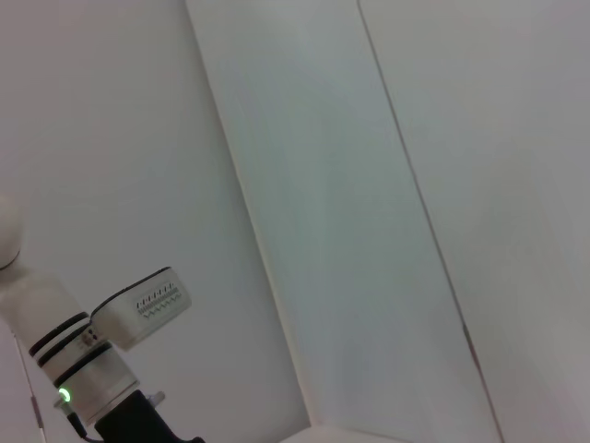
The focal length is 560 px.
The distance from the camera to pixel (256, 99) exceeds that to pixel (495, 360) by 27.3 centimetres.
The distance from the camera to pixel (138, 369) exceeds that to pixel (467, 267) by 23.0 centimetres.
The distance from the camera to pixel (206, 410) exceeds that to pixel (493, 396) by 25.6 centimetres.
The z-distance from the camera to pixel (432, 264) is 65.3 centimetres.
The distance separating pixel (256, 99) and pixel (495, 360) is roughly 52.0 centimetres.
